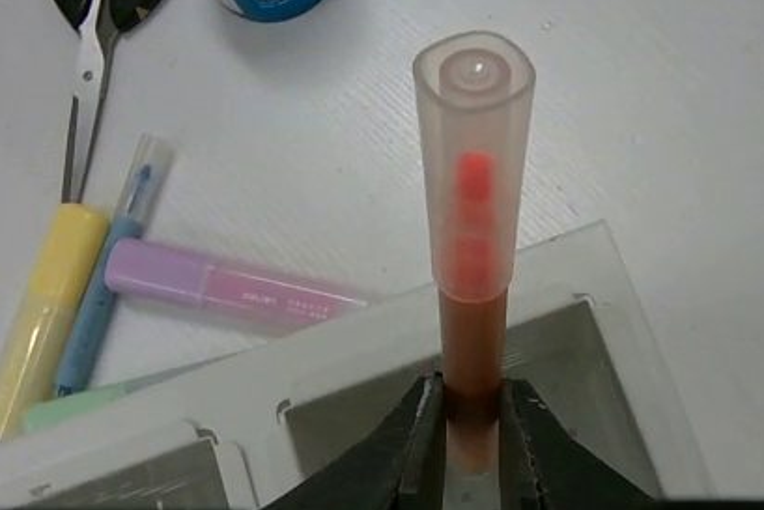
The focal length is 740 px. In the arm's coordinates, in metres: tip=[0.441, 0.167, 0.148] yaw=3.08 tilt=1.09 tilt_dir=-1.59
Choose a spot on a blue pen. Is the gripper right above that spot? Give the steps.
Blue pen: at (154, 154)
Spot straight below the gripper: (470, 393)
Error right in the image: about -0.154 m
Error up in the image: about 0.120 m
Image right, in the arm's axes = (cos(yaw), sin(yaw)) = (cos(3.08), sin(3.08)) = (-0.998, 0.062)
Image up, in the arm's axes = (-sin(yaw), cos(yaw)) = (-0.062, -0.998)
Move = error right * image right + error up * image up = -0.154 * (-0.998, 0.062) + 0.120 * (-0.062, -0.998) = (0.146, -0.129) m
New position = tip + move = (0.441, 0.167) + (0.146, -0.129) = (0.587, 0.038) m
Distance to move = sqrt(0.146^2 + (-0.129)^2) = 0.195 m
Lined up (within 0.02 m)? 0.195 >= 0.02, so no
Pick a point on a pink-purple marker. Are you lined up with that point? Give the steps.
Pink-purple marker: at (142, 269)
Spot straight below the gripper: (470, 393)
Error right in the image: about -0.146 m
Error up in the image: about 0.063 m
Image right, in the arm's axes = (cos(yaw), sin(yaw)) = (cos(3.08), sin(3.08)) = (-0.998, 0.062)
Image up, in the arm's axes = (-sin(yaw), cos(yaw)) = (-0.062, -0.998)
Move = error right * image right + error up * image up = -0.146 * (-0.998, 0.062) + 0.063 * (-0.062, -0.998) = (0.142, -0.072) m
New position = tip + move = (0.441, 0.167) + (0.142, -0.072) = (0.583, 0.095) m
Distance to move = sqrt(0.142^2 + (-0.072)^2) = 0.159 m
Lined up (within 0.02 m)? 0.159 >= 0.02, so no
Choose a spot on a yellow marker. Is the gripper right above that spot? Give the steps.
Yellow marker: at (30, 357)
Spot straight below the gripper: (470, 393)
Error right in the image: about -0.193 m
Error up in the image: about 0.028 m
Image right, in the arm's axes = (cos(yaw), sin(yaw)) = (cos(3.08), sin(3.08)) = (-0.998, 0.062)
Image up, in the arm's axes = (-sin(yaw), cos(yaw)) = (-0.062, -0.998)
Move = error right * image right + error up * image up = -0.193 * (-0.998, 0.062) + 0.028 * (-0.062, -0.998) = (0.191, -0.040) m
New position = tip + move = (0.441, 0.167) + (0.191, -0.040) = (0.632, 0.127) m
Distance to move = sqrt(0.191^2 + (-0.040)^2) = 0.195 m
Lined up (within 0.02 m)? 0.195 >= 0.02, so no
